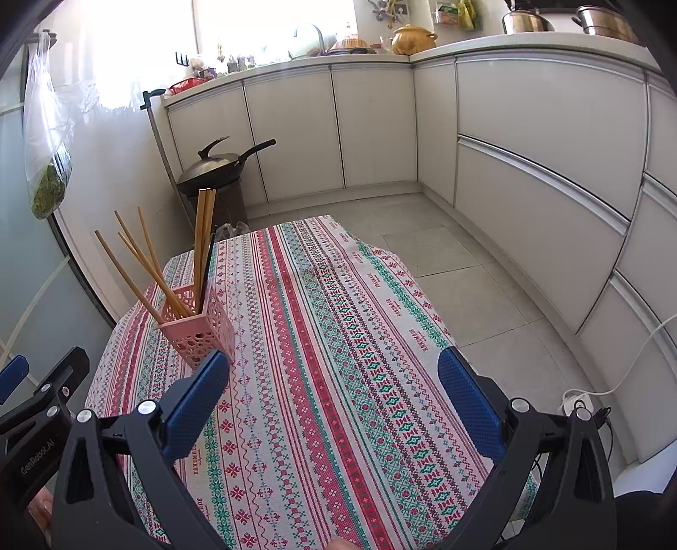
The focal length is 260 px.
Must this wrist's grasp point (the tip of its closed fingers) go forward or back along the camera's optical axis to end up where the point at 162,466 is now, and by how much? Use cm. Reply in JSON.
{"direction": "back", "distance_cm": 8.7}

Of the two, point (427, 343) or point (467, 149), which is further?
point (467, 149)

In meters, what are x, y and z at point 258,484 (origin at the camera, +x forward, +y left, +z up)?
(0.203, 0.079, -0.215)

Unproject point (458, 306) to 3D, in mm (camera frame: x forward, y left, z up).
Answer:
(714, -370, -79)

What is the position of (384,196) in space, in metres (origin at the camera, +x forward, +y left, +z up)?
(1.366, -0.279, 0.454)

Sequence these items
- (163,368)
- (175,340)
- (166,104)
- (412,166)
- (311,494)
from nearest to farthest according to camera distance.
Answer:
(311,494), (175,340), (163,368), (166,104), (412,166)

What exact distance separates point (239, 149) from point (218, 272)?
875 mm

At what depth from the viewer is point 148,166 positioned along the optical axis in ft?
2.56

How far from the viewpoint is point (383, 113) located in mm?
1071

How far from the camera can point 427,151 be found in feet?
3.65

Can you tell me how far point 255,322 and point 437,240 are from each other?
84.0 centimetres

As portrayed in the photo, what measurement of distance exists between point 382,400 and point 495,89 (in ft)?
2.85

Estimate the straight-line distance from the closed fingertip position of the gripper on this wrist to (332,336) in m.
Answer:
0.23

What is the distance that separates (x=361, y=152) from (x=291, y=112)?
403 mm

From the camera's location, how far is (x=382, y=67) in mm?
919

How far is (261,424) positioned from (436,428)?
0.20m

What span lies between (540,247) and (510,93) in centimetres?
45.3

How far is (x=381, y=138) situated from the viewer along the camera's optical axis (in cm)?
115.4

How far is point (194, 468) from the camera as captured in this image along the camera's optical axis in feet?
0.69

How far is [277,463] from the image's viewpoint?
0.22 metres

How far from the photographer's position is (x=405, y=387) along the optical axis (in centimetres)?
27.9

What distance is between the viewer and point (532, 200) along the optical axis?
1.795 ft

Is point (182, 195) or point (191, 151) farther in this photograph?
point (191, 151)

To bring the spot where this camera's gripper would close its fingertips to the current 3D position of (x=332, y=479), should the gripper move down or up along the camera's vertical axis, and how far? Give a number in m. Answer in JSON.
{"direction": "down", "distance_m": 0.163}

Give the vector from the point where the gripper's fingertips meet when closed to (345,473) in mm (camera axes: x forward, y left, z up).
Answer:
(79, -10, -158)

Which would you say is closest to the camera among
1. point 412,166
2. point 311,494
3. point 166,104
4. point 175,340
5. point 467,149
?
point 311,494

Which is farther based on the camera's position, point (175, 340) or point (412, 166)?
point (412, 166)
